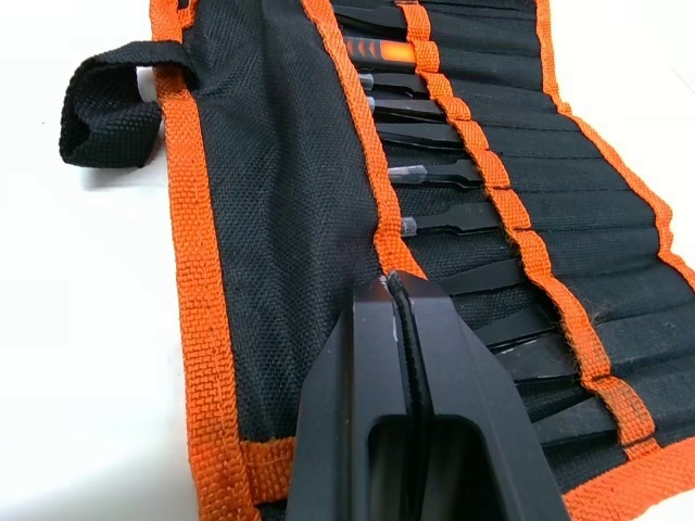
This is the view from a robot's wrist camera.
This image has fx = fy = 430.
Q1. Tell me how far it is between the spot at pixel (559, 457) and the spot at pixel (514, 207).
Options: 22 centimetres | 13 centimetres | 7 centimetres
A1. 7 centimetres

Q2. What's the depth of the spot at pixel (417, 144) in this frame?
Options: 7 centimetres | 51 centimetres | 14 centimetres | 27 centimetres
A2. 14 centimetres

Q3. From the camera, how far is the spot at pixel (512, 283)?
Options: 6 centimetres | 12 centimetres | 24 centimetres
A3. 12 centimetres

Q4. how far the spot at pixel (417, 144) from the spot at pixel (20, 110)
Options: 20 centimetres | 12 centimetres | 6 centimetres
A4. 12 centimetres

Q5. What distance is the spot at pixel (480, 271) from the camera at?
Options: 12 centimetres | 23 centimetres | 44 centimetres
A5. 12 centimetres

